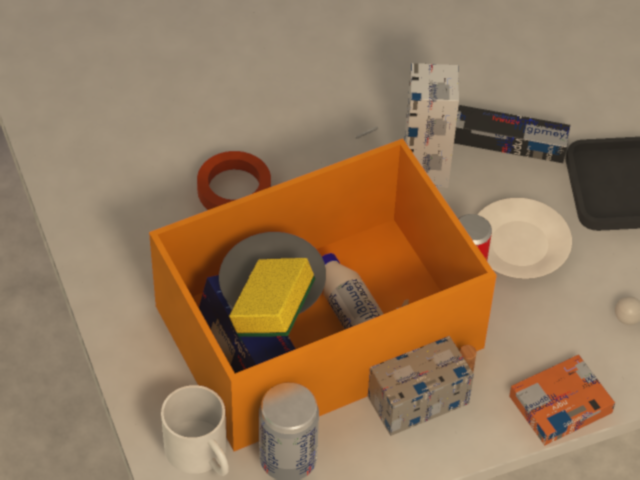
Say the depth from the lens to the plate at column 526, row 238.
2.57 m
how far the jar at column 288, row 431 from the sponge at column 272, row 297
0.18 m
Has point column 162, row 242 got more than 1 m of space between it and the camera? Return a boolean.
true
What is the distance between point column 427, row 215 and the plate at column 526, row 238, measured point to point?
0.19 m
